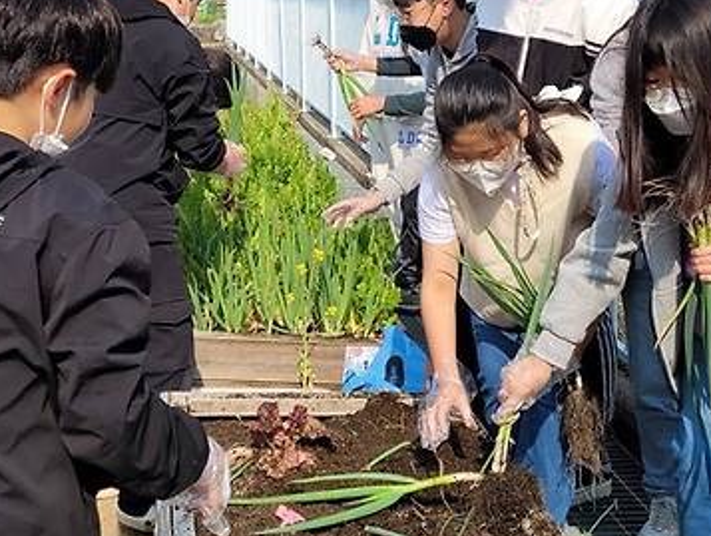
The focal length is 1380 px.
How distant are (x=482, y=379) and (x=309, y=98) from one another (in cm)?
852

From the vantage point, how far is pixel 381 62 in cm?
597

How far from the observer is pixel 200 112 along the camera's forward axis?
13.6 ft

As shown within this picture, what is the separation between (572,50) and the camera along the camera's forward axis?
3.94 m

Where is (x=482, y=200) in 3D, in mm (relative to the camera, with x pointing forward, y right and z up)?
(3303, 302, 161)

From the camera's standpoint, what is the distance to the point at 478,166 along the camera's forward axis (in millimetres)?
3089

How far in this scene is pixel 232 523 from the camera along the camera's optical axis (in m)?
3.40

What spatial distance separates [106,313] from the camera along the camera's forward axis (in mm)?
1889

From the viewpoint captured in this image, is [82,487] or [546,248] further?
[546,248]

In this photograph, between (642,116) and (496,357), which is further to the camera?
(496,357)

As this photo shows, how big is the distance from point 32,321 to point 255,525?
1.61m

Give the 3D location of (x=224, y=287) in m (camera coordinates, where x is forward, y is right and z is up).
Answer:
(5.13, -0.49, -0.07)

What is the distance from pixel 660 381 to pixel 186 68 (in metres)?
1.68

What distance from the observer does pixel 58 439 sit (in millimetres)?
1964

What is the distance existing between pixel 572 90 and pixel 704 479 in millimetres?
1286

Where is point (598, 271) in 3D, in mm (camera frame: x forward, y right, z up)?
(2946, 511, -9)

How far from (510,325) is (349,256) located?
1759mm

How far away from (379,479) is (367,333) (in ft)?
5.73

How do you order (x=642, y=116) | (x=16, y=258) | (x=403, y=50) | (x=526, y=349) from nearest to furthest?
(x=16, y=258) → (x=642, y=116) → (x=526, y=349) → (x=403, y=50)

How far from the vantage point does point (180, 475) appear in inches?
82.3

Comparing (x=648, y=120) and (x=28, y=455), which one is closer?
(x=28, y=455)

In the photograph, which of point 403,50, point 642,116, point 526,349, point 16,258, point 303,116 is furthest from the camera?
point 303,116

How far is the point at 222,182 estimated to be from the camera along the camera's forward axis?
6.47 metres
